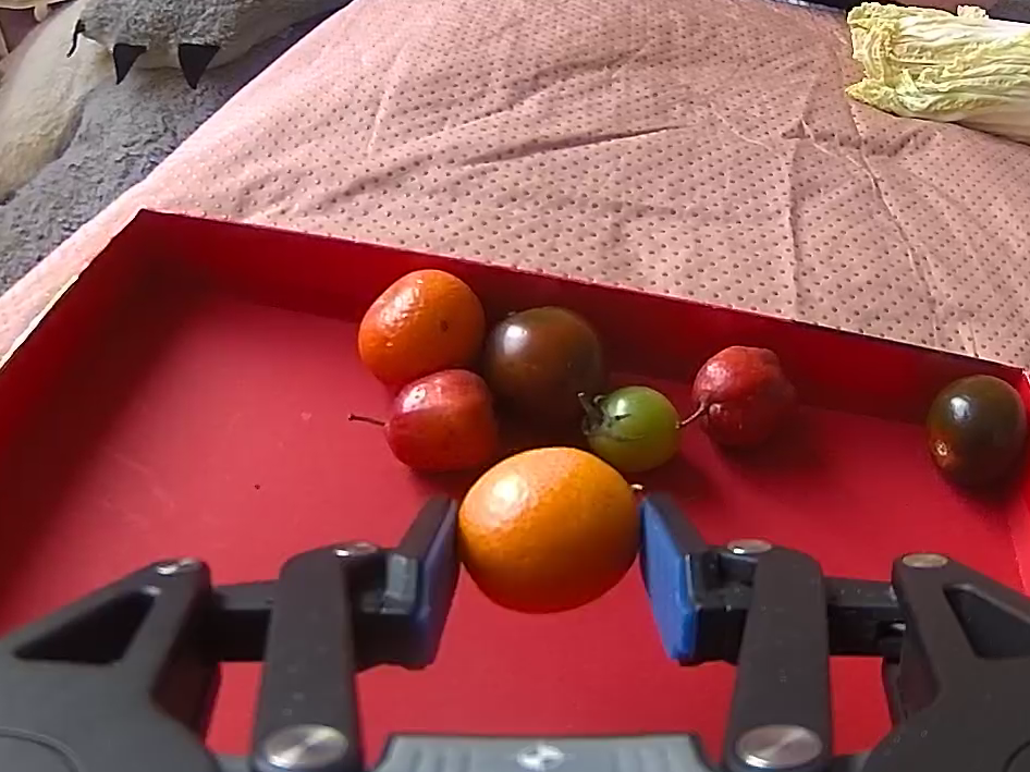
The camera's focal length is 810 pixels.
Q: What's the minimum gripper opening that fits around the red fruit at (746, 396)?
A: 3.0 cm.
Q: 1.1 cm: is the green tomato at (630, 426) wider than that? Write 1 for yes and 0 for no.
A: 1
